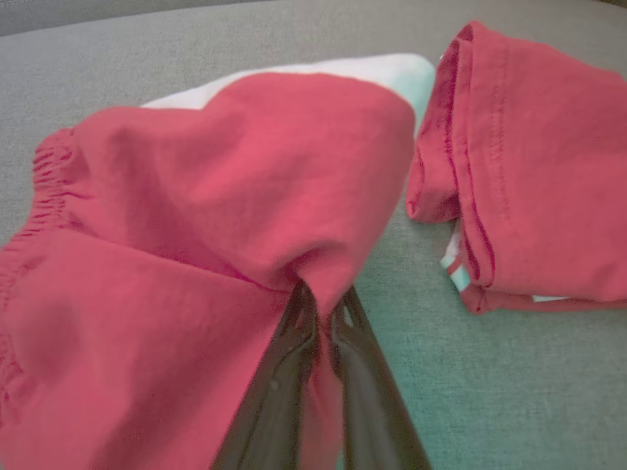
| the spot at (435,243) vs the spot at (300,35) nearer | The spot at (435,243) |
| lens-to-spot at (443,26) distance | 250 millimetres |
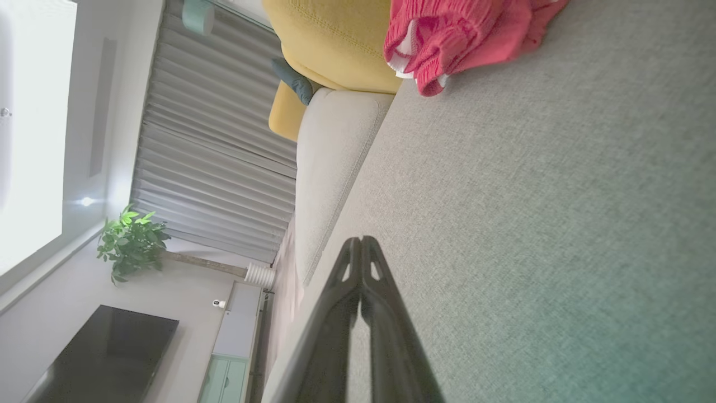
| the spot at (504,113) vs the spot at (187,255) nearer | The spot at (504,113) |
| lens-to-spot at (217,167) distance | 3700 millimetres |
